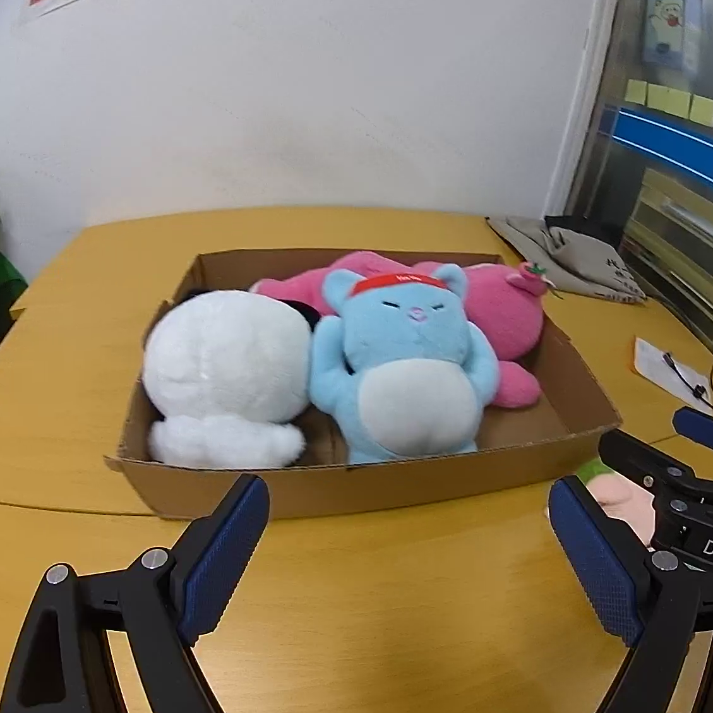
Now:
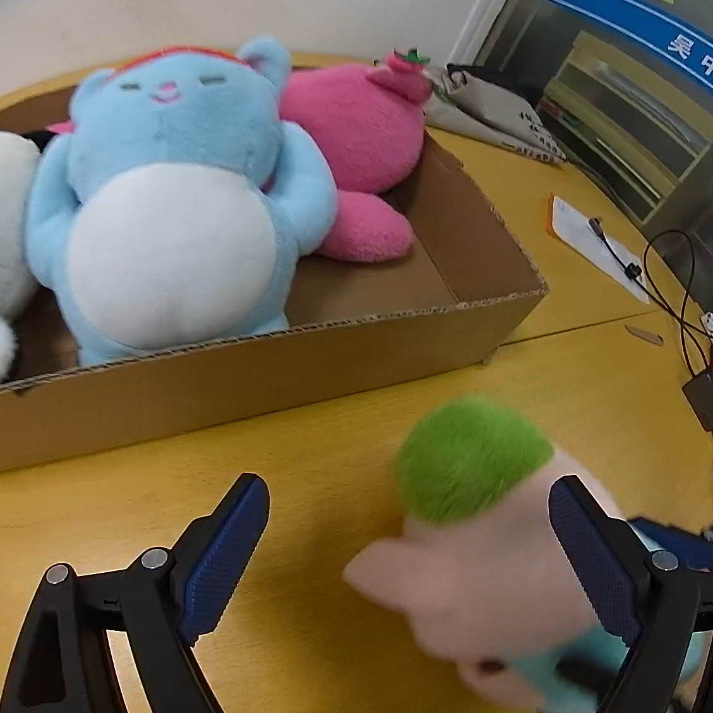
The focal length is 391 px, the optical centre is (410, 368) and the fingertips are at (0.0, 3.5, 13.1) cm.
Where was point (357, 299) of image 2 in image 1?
[508, 431]
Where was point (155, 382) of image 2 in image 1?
[412, 474]
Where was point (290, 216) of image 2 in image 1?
[479, 386]
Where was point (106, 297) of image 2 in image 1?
[390, 428]
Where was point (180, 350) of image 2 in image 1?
[426, 458]
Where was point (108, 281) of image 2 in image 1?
[392, 420]
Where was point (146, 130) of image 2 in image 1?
[409, 336]
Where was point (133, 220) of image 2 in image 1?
[408, 389]
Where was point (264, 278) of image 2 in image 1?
[470, 422]
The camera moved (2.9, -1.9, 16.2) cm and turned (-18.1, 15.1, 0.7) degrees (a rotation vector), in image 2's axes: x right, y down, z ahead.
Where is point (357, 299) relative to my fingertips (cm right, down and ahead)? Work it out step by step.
In image 1: (508, 431)
Lens distortion: too large to triangulate
Depth by eye ≈ 26.2 cm
Right of the camera = (x - centre x) * depth / focal length = (357 - 410) * 26.2 / 391 = -3.6 cm
Down from the camera = (y - centre y) * depth / focal length = (299 - 368) * 26.2 / 391 = -4.6 cm
Offset = (right, down, depth) - fingertips = (-3.6, -4.6, 26.2) - (0.0, 3.5, 13.1) = (-3.6, -8.1, 13.1) cm
Would the fingertips close on that exact spot? no
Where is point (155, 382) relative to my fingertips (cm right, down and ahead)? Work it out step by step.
In image 1: (412, 474)
Lens distortion: too large to triangulate
Depth by eye ≈ 13.0 cm
Right of the camera ≈ -10.0 cm
Down from the camera ≈ 0.6 cm
Offset = (right, down, depth) - fingertips = (-10.0, 0.6, 13.0) - (0.0, 3.5, 13.1) = (-10.0, -2.9, -0.1) cm
Would the fingertips close on that exact spot? no
